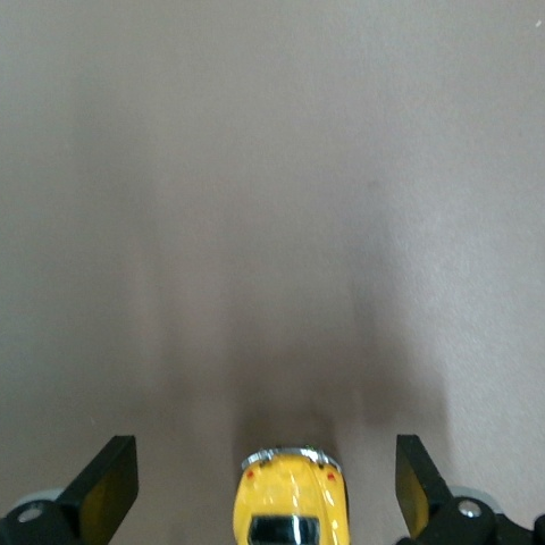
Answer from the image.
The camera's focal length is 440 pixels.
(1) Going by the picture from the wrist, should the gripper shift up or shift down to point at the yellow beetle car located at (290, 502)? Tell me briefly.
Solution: Direction: down.
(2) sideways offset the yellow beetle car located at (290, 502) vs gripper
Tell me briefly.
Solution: Something like 9 mm right.
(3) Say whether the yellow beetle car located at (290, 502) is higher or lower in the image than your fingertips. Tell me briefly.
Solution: In the image, the yellow beetle car located at (290, 502) appears lower than the fingertips.
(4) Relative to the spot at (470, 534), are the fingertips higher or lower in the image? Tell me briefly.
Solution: The fingertips are higher in the image.
